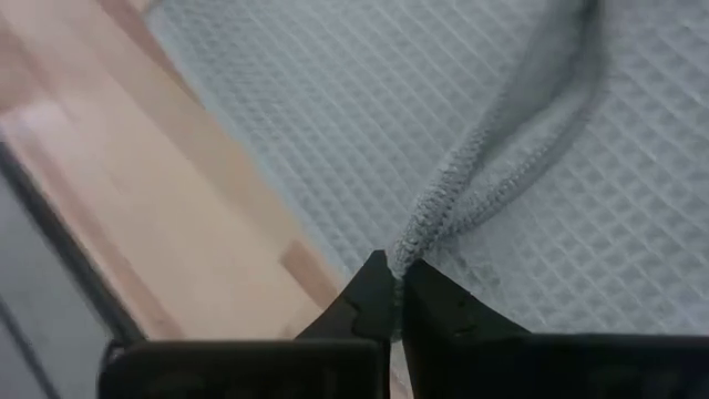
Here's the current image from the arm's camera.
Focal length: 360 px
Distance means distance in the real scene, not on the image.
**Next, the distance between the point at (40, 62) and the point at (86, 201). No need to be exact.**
11cm

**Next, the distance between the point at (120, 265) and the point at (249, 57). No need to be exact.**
15cm

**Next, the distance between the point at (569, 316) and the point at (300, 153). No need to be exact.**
13cm

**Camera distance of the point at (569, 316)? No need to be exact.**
13cm

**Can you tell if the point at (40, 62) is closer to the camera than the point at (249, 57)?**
no

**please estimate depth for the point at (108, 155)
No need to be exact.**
23cm

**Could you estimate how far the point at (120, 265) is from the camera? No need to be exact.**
22cm

